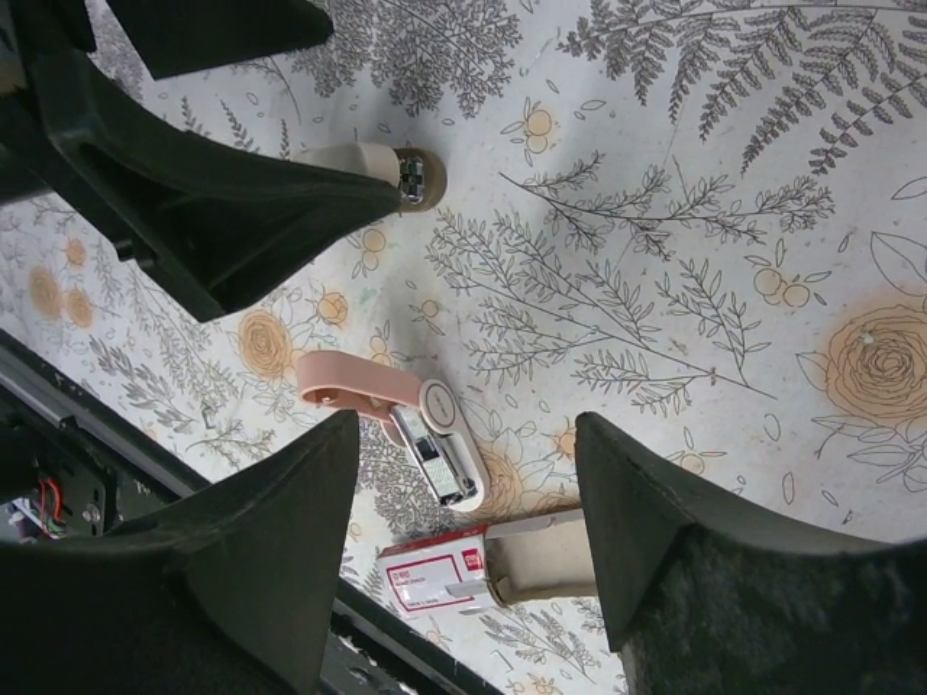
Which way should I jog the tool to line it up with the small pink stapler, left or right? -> left
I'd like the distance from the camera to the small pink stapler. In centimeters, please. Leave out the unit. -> 25.6
